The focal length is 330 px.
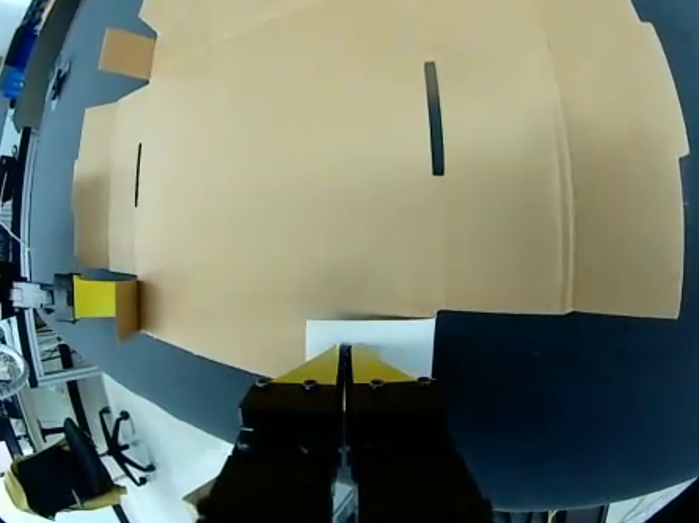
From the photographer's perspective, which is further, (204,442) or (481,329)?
(204,442)

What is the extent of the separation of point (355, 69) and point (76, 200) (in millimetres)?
262

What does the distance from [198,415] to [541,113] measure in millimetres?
223

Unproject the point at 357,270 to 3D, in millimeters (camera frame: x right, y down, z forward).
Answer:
(3, 3, 121)

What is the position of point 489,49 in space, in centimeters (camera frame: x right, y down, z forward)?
(5.1, -7.5, 9.4)

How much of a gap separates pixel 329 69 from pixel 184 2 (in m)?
0.176

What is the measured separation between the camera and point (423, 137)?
0.107 meters

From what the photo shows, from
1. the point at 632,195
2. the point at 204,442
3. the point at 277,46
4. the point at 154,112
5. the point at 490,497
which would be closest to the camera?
the point at 632,195

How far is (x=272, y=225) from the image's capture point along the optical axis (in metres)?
0.137

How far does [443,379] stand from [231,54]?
0.615ft

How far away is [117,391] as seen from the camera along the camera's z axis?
174.4 centimetres

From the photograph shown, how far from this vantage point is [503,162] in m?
0.096

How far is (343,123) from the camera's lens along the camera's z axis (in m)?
0.121

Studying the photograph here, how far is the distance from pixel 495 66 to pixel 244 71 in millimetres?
121

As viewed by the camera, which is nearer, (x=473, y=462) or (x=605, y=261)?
(x=605, y=261)

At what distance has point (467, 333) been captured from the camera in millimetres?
105

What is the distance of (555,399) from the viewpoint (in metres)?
0.091

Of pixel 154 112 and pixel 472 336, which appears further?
pixel 154 112

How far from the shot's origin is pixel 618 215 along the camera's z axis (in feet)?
0.262

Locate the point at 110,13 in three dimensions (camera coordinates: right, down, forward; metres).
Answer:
(-0.325, -0.324, 0.260)

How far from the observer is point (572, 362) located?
89mm

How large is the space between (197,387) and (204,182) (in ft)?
0.373

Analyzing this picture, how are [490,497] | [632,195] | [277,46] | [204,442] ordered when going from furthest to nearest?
[204,442], [277,46], [490,497], [632,195]
